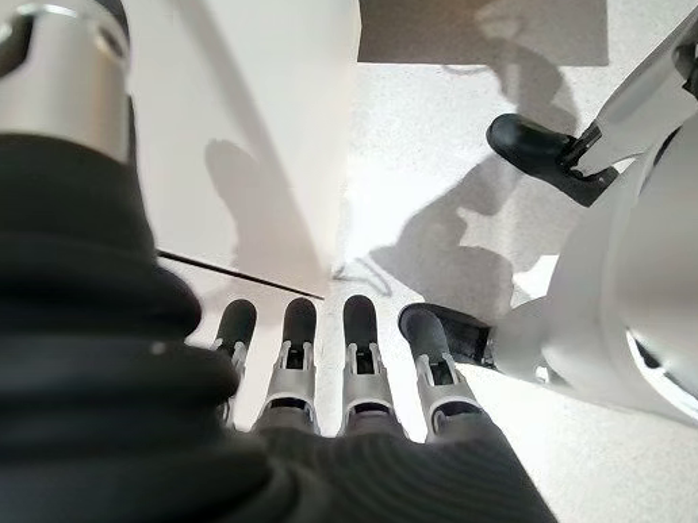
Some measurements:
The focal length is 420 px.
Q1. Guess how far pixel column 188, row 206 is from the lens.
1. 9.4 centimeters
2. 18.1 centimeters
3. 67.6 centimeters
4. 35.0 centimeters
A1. 2. 18.1 centimeters

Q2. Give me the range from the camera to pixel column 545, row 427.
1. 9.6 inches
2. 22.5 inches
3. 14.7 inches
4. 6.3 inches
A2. 2. 22.5 inches

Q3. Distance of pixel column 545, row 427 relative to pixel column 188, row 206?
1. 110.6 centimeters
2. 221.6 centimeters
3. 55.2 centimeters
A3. 3. 55.2 centimeters

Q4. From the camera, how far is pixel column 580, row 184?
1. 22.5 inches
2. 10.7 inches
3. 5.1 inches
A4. 1. 22.5 inches

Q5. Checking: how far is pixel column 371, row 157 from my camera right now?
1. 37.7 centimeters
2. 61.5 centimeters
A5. 2. 61.5 centimeters

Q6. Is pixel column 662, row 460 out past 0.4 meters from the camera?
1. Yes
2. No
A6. 1. Yes

